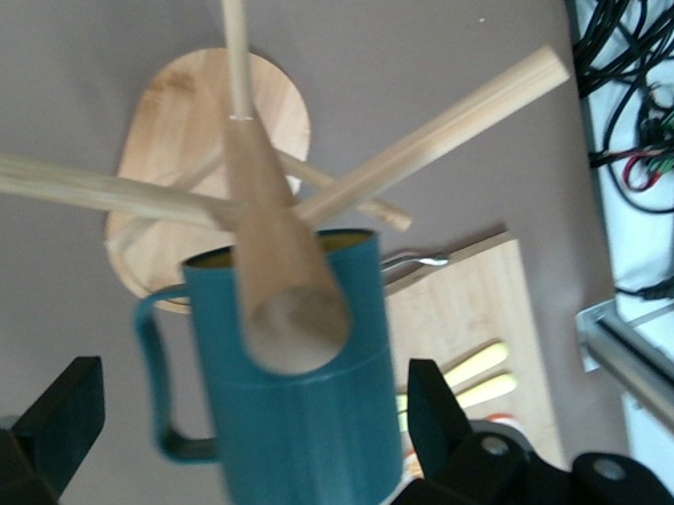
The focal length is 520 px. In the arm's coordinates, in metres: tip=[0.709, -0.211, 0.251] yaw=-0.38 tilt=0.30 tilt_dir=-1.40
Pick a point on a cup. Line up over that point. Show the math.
Cup: at (296, 401)
Going straight down, the gripper lands at: (255, 388)
Offset right in the image ≈ 0.009 m
Offset up in the image ≈ 0.016 m, ignoring height (the point only appears below the landing spot because of the viewpoint)
Image right, in the arm's axes = (cos(yaw), sin(yaw)) = (cos(-0.38), sin(-0.38)) = (0.929, -0.371)
Image up, in the arm's axes = (-sin(yaw), cos(yaw)) = (0.371, 0.929)
Move = offset right · image right + offset up · image up = 0.009 · (0.929, -0.371) + 0.016 · (0.371, 0.929) = (0.014, 0.012) m
Target = tip + move = (0.709, -0.211) + (0.014, 0.012) = (0.723, -0.199) m
Distance to move = √(0.014² + 0.012²) = 0.018 m
Lined up before the move (within 0.02 m)? 0.018 < 0.02, so yes
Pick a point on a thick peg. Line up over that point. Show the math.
Thick peg: at (285, 293)
Going straight down, the gripper lands at: (255, 388)
Offset right in the image ≈ 0.006 m
Offset up in the image ≈ 0.056 m
Image right, in the arm's axes = (cos(yaw), sin(yaw)) = (cos(-0.38), sin(-0.38)) = (0.929, -0.371)
Image up, in the arm's axes = (-sin(yaw), cos(yaw)) = (0.371, 0.929)
Move = offset right · image right + offset up · image up = 0.006 · (0.929, -0.371) + 0.056 · (0.371, 0.929) = (0.026, 0.050) m
Target = tip + move = (0.709, -0.211) + (0.026, 0.050) = (0.735, -0.161) m
Distance to move = √(0.026² + 0.050²) = 0.056 m
Lined up before the move (within 0.02 m)? 0.056 ≥ 0.02, so no
